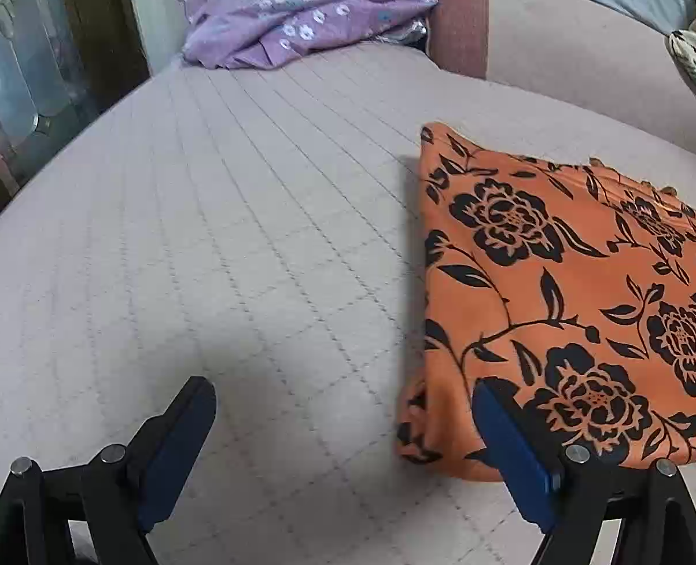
Of the pale quilted bed located at (226, 245) and the spot at pixel (525, 454), which has the smaller depth?
the spot at pixel (525, 454)

Find a crumpled purple flowered garment. Give the pixel, then the depth in cm.
(307, 11), 47 centimeters

